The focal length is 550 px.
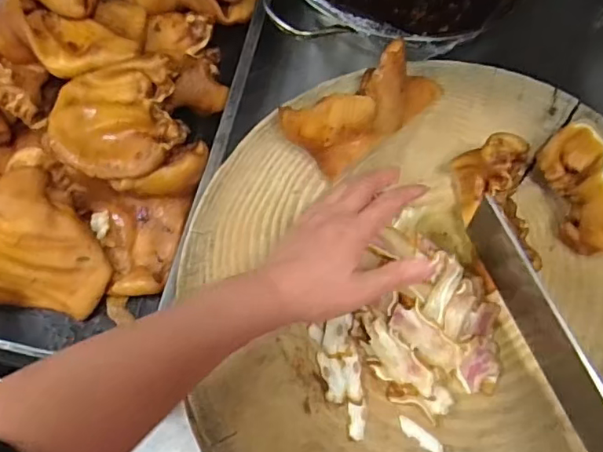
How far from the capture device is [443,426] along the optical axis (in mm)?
433

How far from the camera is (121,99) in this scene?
0.536 metres

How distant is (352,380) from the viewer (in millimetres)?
441

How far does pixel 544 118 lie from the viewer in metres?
0.525

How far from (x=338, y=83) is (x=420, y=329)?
256 mm

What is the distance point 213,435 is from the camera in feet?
1.403

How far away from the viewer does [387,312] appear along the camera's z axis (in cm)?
44.4

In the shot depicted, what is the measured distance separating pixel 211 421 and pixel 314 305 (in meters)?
0.130

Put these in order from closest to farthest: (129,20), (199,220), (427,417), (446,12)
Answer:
1. (427,417)
2. (199,220)
3. (129,20)
4. (446,12)

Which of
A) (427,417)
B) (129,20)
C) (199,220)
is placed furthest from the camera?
(129,20)

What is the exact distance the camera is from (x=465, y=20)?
65.5cm

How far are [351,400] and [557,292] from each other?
203 mm

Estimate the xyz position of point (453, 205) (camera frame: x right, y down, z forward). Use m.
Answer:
(0.140, -0.018, 0.499)

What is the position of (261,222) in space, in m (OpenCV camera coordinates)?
(-0.035, -0.003, 0.493)

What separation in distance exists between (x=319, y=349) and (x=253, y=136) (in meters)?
0.212

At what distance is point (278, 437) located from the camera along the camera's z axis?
1.407 ft

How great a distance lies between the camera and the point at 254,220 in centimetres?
49.4

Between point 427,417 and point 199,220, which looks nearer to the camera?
point 427,417

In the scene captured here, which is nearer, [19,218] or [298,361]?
[298,361]

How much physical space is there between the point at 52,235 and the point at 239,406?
0.254 metres

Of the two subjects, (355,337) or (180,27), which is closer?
(355,337)

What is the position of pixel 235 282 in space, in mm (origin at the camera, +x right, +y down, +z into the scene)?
(-46, 40, 387)

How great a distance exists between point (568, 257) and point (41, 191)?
0.497 meters
